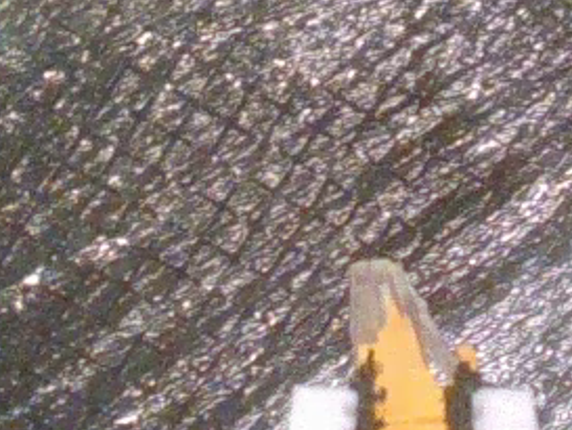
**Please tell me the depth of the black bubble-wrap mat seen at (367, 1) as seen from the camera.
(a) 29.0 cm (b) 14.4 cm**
a

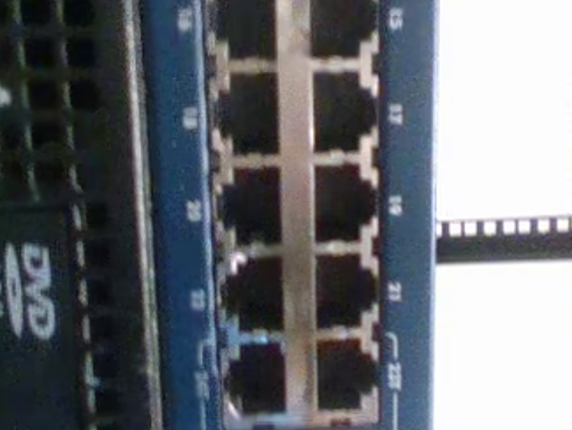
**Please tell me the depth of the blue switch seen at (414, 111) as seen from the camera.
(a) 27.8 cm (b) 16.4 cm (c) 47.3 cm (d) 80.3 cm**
b

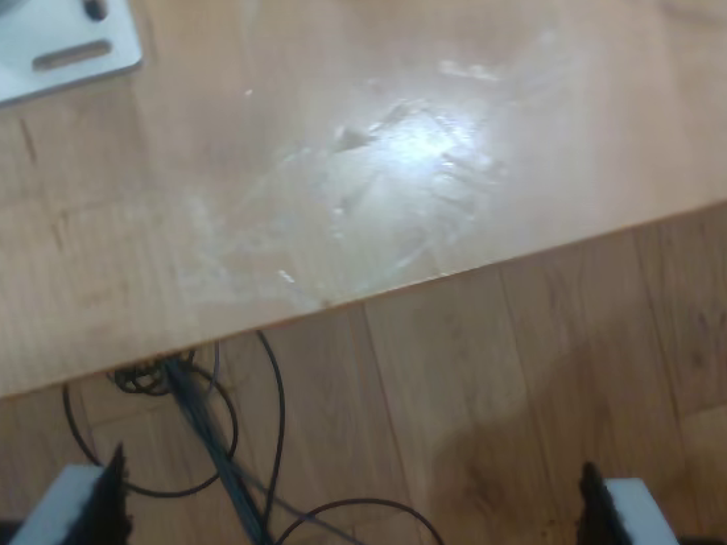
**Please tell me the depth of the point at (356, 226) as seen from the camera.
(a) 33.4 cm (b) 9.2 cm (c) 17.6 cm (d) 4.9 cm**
a

